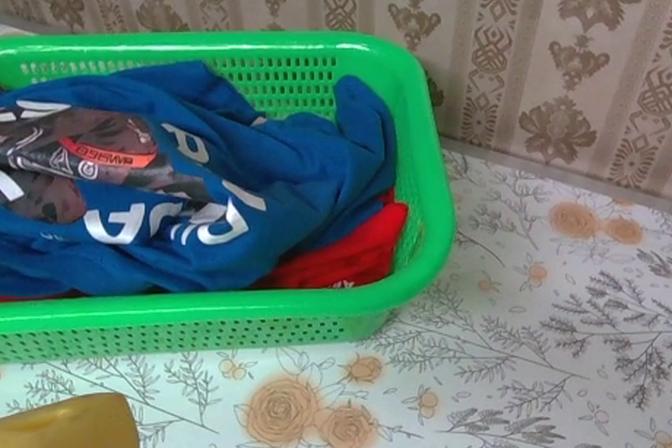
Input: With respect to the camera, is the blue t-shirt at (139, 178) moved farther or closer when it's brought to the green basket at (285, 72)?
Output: Farther
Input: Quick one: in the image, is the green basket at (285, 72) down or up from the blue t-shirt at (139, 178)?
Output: Up
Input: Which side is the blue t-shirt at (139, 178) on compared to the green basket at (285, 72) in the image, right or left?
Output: Left
